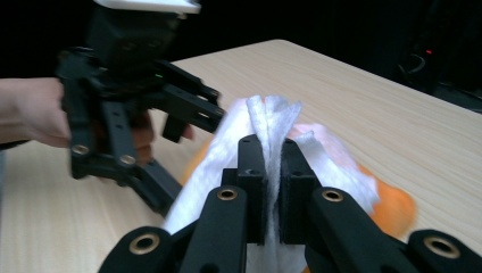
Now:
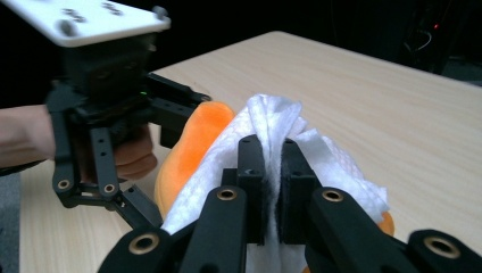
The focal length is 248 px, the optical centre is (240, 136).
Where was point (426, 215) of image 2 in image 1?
hidden
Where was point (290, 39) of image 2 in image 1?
[294, 48]
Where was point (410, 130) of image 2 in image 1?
[411, 148]
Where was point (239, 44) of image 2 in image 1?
[243, 48]
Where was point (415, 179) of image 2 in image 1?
[415, 196]
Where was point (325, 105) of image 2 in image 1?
[328, 115]
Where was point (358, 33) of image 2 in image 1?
[356, 50]
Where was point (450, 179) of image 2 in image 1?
[449, 199]
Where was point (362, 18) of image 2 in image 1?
[361, 37]
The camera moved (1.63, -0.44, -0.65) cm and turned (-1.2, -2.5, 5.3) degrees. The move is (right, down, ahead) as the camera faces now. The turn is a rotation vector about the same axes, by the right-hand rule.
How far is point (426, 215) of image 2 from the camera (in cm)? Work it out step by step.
In image 1: hidden, so can't triangulate
Estimated depth ≈ 22.2 cm
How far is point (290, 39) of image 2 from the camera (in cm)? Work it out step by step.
In image 1: (294, 48)
Lens distortion: small
Without the rotation = (294, 48) rotated by (1.2, 2.5, -5.3) degrees = (297, 36)
Disparity in x = 297 - 290 = 7 px, too small to triangulate
Estimated depth ≈ 61.4 cm
